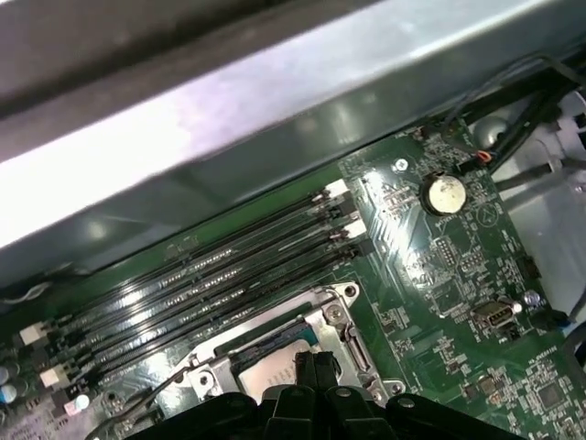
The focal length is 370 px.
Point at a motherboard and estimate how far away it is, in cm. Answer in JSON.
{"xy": [385, 260], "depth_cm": 18.7}
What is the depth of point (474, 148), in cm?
17.4
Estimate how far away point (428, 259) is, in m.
0.189
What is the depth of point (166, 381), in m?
0.174
